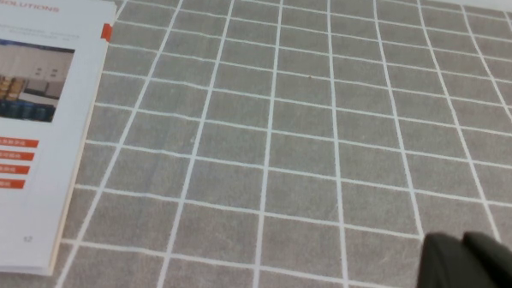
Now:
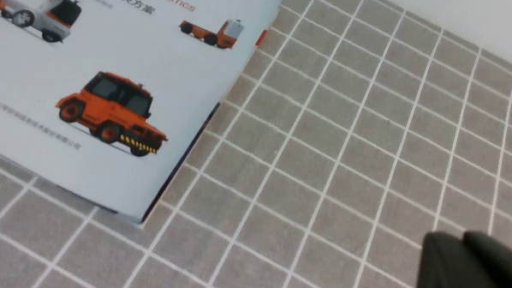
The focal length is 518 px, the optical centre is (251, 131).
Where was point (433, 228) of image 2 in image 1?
[405, 164]
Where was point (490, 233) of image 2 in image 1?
[466, 151]
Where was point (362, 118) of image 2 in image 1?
[280, 82]
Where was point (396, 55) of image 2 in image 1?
[293, 18]
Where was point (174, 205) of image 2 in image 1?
[73, 238]
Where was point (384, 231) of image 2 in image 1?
[351, 185]
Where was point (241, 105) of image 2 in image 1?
[134, 105]
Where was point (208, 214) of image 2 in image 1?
[125, 234]
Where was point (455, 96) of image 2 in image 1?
[367, 38]
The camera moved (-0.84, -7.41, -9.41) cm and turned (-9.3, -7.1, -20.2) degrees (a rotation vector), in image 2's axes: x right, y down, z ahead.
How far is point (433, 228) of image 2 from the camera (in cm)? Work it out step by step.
In image 1: (405, 164)
Lens distortion: small
Without the rotation = (405, 164) rotated by (9.3, 7.1, 20.2) degrees = (468, 146)
Disparity in y = 146 − 228 = -82 px
Pixels from centre = 146 − 131 = 15 px
Depth = (focal length × move down − pixels from centre × move ahead) ÷ disparity = (518 × (-7.41) − 15 × (-9.41)) ÷ (-82) = (-3838.38 − (-141.15)) ÷ (-82) = -3697.23 ÷ (-82) = 45.1 cm
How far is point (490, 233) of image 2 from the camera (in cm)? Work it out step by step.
In image 1: (466, 151)
Lens distortion: small
Without the rotation = (466, 151) rotated by (9.3, 7.1, 20.2) degrees = (536, 156)
Disparity in y = 156 − 233 = -77 px
Pixels from centre = 156 − 131 = 25 px
Depth = (focal length × move down − pixels from centre × move ahead) ÷ disparity = (518 × (-7.41) − 25 × (-9.41)) ÷ (-77) = (-3838.38 − (-235.25)) ÷ (-77) = -3603.13 ÷ (-77) = 46.8 cm
